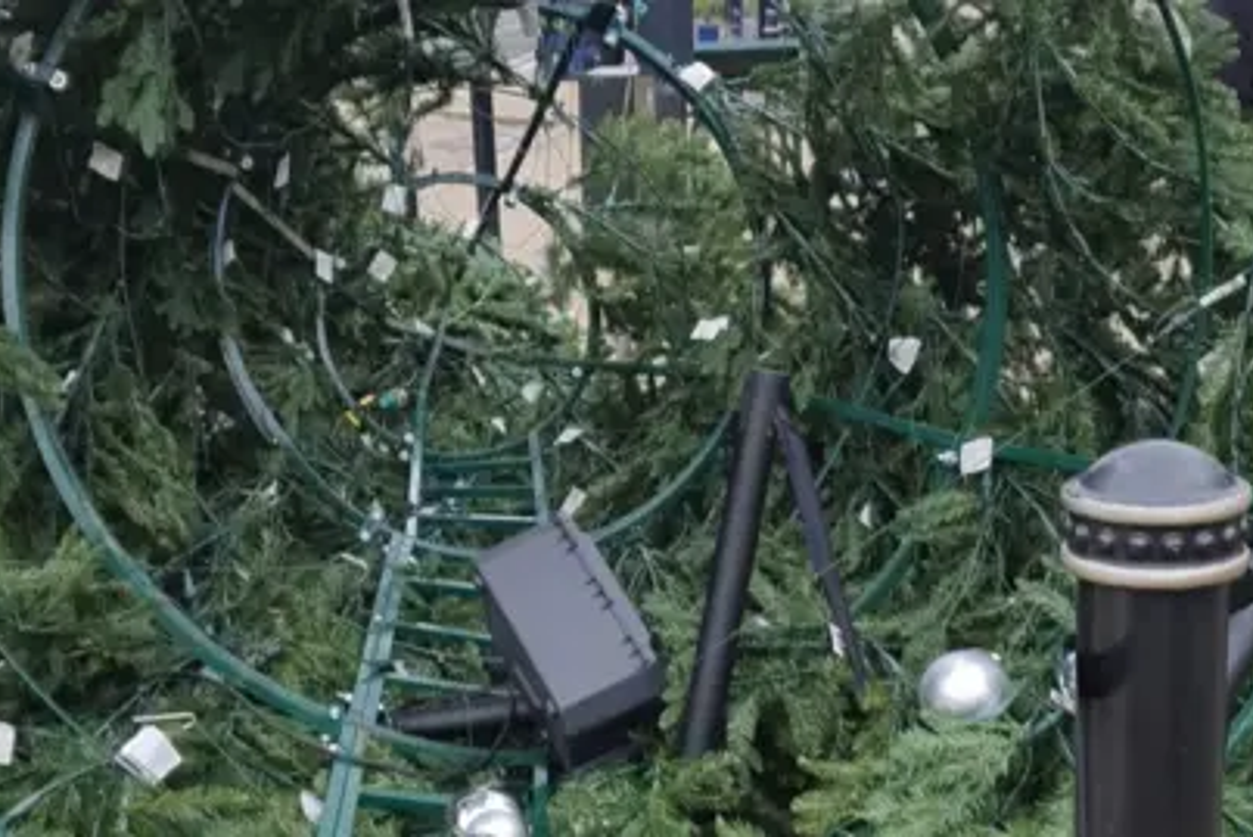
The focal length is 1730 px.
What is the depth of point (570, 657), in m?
2.666
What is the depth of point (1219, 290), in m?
2.748
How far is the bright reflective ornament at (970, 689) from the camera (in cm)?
200.4
